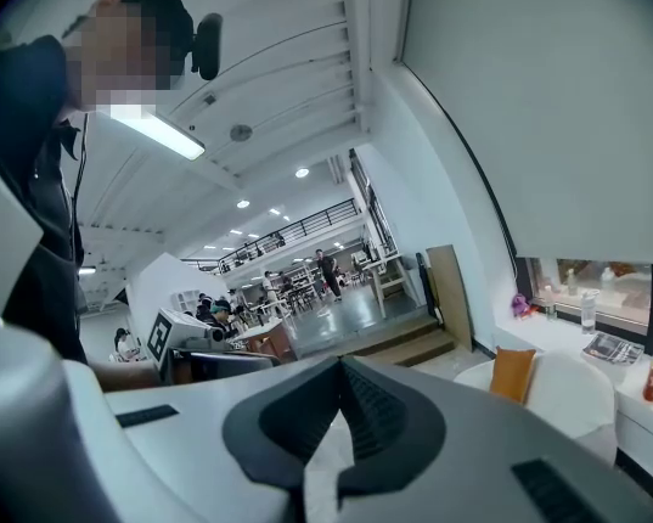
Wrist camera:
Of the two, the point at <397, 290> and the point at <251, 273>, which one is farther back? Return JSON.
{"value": "point at <251, 273>"}

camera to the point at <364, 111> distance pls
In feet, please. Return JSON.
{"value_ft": 5.7}

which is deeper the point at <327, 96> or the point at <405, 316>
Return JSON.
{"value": "point at <405, 316>"}

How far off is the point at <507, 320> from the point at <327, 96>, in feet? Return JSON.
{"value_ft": 8.7}

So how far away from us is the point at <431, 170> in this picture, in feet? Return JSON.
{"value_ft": 3.9}

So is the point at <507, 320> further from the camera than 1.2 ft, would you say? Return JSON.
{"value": true}

